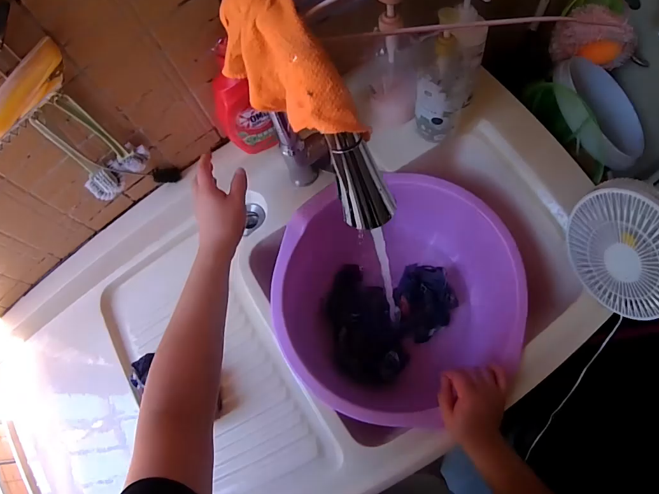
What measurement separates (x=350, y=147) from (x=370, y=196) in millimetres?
57

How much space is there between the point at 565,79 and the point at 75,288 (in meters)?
1.065

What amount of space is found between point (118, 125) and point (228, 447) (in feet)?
1.747

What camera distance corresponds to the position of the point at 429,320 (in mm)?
718

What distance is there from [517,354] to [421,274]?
0.788ft

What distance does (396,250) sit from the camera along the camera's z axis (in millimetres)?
779

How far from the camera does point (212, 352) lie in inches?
16.36

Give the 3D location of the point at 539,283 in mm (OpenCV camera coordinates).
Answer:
(387, 64, 647)

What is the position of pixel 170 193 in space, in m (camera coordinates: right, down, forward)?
(-0.283, -0.097, 0.655)

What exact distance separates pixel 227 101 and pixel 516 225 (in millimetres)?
528

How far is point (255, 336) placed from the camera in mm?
626

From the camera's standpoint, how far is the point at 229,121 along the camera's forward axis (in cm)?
55.7

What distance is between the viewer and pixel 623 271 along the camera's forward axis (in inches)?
17.49

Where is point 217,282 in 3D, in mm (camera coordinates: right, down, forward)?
(-132, 41, 450)

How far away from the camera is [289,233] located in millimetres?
629

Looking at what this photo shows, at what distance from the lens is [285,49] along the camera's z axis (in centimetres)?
25.6

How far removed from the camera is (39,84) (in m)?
0.296
